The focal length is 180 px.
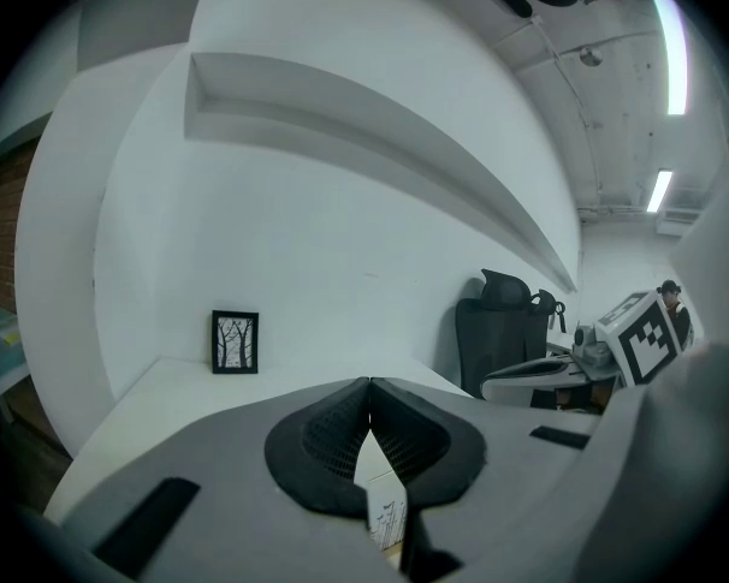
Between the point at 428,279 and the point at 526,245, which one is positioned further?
the point at 526,245

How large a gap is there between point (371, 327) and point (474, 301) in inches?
17.56

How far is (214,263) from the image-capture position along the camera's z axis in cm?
35.5

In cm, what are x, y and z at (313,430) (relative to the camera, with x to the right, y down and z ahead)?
(-2.1, 5.7, 6.3)

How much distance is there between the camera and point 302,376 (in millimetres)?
433

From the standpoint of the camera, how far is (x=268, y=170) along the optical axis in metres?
0.37

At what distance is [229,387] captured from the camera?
12.49 inches

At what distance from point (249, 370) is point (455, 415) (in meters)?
0.48

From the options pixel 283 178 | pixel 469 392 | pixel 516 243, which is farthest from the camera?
pixel 516 243

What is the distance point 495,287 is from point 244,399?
894 millimetres

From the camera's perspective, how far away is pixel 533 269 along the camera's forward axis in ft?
3.78

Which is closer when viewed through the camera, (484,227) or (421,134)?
(421,134)

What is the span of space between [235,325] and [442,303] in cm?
68.5

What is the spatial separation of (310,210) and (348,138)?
0.842ft

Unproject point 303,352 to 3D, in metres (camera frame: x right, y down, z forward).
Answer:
(-0.168, 0.170, 0.476)

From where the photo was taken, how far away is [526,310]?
769mm

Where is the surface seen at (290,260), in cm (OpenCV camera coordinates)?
(-18.5, -7.8, 43.3)

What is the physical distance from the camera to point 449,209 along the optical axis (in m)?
0.64

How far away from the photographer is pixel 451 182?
62.8cm

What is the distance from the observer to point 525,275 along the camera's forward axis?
1.06 meters

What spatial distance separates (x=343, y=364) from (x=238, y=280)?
1.220ft

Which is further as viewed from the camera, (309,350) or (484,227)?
(484,227)

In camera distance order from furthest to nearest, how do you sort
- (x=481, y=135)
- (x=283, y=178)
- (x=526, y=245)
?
(x=526, y=245) → (x=481, y=135) → (x=283, y=178)
